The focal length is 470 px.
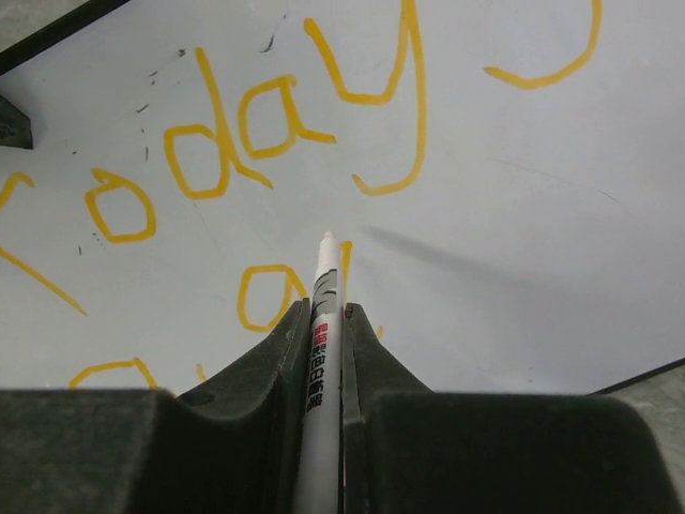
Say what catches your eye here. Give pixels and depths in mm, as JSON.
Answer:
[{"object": "white marker", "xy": [323, 290], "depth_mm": 148}, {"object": "board", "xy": [581, 214], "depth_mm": 214}]

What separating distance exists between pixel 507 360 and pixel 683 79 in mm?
157

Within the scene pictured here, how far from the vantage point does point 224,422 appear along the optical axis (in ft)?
0.141

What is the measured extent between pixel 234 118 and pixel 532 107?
11.8cm

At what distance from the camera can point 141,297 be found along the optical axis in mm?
217

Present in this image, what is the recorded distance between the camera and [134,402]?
0.112 ft

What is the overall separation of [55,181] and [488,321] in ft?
0.690

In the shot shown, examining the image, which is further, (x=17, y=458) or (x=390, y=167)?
(x=390, y=167)

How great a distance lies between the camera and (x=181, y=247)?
20.5cm

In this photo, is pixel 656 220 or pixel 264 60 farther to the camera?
pixel 656 220

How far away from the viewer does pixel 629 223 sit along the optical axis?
21.9cm

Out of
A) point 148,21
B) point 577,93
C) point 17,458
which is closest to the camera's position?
point 17,458

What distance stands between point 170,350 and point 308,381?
151 millimetres

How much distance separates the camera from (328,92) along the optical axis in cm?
17.6

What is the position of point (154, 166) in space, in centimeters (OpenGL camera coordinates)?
(-7.5, 3.6, -18.5)

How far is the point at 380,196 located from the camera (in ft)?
0.658

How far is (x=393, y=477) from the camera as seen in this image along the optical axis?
0.107 ft

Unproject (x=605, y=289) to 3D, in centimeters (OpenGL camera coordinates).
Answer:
(13.7, -1.7, -24.0)
